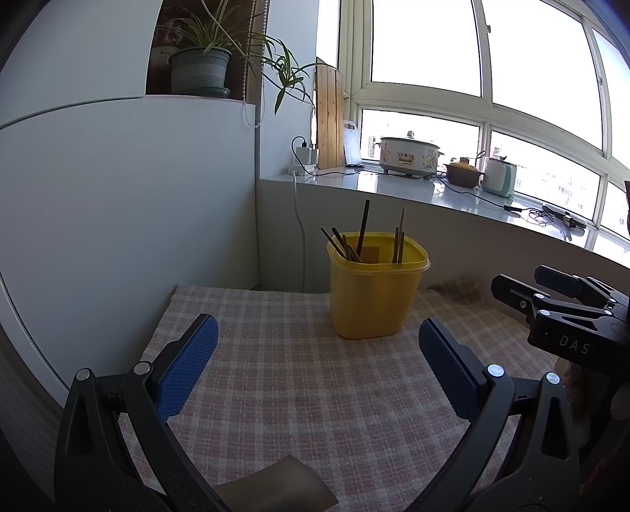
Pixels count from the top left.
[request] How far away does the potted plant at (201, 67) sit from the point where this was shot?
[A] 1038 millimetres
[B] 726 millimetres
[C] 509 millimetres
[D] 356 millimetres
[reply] D
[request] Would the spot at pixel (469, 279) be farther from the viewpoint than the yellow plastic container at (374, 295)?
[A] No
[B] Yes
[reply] B
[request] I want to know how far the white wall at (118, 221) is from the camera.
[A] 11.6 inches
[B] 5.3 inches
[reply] A
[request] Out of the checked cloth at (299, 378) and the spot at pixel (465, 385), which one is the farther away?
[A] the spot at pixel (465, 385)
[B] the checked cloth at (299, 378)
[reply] B
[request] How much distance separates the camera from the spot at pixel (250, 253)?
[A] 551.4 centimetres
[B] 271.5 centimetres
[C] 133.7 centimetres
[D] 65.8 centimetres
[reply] D
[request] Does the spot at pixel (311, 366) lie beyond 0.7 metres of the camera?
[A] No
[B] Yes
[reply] A
